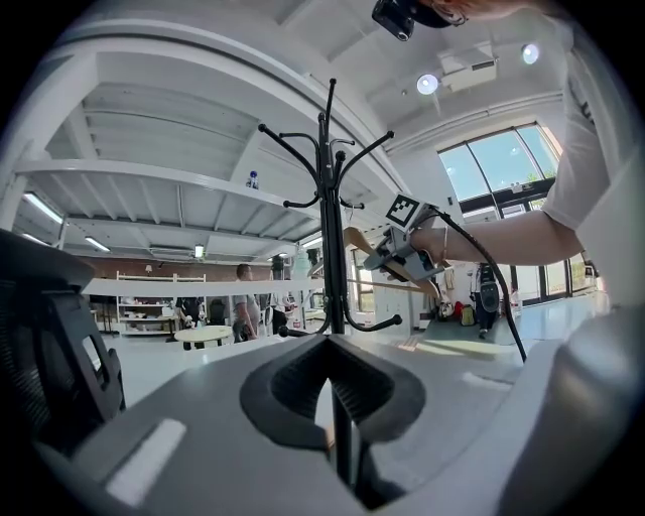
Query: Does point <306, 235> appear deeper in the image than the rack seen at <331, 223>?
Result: yes
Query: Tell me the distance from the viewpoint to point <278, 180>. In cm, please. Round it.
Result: 196 cm
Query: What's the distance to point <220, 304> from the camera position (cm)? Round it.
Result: 378 cm
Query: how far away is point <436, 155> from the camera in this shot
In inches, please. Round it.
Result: 117 in
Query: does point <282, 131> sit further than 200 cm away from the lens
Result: no
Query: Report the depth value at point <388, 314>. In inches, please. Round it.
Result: 136 in
